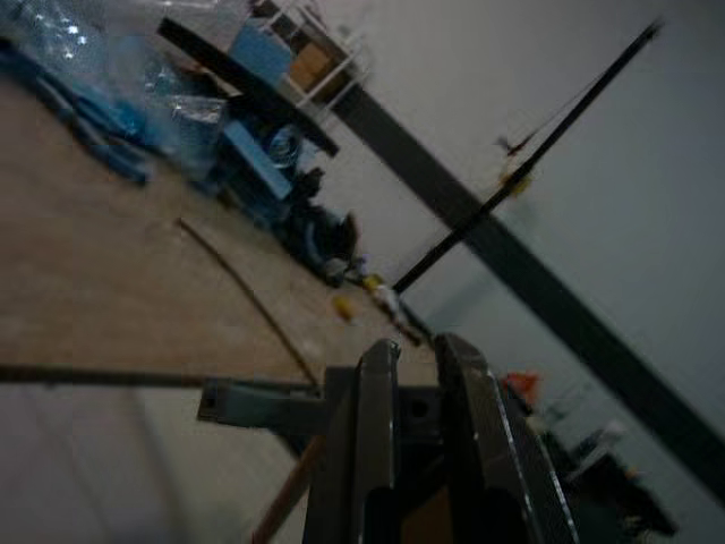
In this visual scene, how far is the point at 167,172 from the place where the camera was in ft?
1.524

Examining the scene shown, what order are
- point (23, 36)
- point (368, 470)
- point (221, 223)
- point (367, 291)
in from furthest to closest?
1. point (367, 291)
2. point (221, 223)
3. point (23, 36)
4. point (368, 470)

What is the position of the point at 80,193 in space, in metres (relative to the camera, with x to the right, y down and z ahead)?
(-0.192, -0.052, 0.304)

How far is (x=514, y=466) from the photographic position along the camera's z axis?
68 millimetres

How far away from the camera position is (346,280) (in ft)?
2.512

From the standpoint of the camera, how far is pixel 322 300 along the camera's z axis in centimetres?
55.9

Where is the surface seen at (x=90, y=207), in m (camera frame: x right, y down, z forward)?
(-0.182, -0.041, 0.299)

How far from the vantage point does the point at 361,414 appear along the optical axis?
0.080m

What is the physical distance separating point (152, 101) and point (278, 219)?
0.200 m

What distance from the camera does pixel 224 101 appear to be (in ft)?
1.494

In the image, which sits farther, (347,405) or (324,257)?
(324,257)

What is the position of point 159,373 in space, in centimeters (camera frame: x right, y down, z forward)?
(-10.1, 4.9, 22.2)

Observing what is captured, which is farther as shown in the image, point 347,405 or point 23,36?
point 23,36

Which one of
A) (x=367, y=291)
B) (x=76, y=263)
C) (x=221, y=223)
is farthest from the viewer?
(x=367, y=291)

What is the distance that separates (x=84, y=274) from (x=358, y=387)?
0.690 ft

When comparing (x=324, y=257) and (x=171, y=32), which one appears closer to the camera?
(x=171, y=32)

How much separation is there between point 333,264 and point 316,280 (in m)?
0.038

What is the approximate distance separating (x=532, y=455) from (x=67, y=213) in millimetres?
295

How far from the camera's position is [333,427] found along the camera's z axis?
8.1 centimetres

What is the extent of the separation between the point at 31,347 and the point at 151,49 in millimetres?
399

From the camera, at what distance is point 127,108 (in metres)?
0.414

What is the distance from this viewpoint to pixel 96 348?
199 millimetres

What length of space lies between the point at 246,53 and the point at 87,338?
0.416 meters
